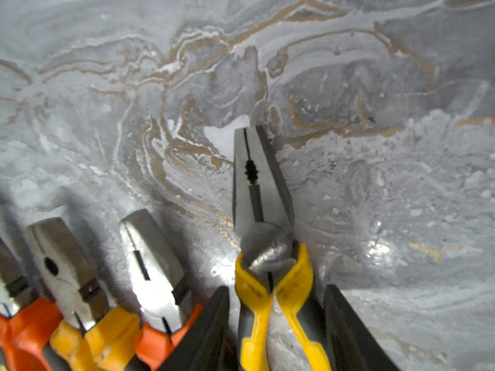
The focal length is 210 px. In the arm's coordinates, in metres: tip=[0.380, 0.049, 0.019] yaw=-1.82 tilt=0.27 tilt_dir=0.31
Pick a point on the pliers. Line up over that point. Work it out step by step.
Pliers: pixel (274, 268)
Going straight down, the gripper lands at: (279, 299)
Gap right in the picture: about -0.002 m
Gap up in the picture: about 0.020 m
Picture right, in the arm's axes = (cos(yaw), sin(yaw)) = (cos(-1.82), sin(-1.82)) = (-0.247, -0.969)
Picture up, in the arm's axes = (-sin(yaw), cos(yaw)) = (0.969, -0.247)
Move = gap right * picture right + gap up * picture up = -0.002 * (-0.247, -0.969) + 0.020 * (0.969, -0.247) = (0.020, -0.003) m
Target = tip + move = (0.380, 0.049) + (0.020, -0.003) = (0.400, 0.046) m
Length of the move = sqrt(0.020^2 + (-0.003)^2) = 0.02022 m
Lined up to begin with (within 0.02 m)? 0.02022 >= 0.02, so no
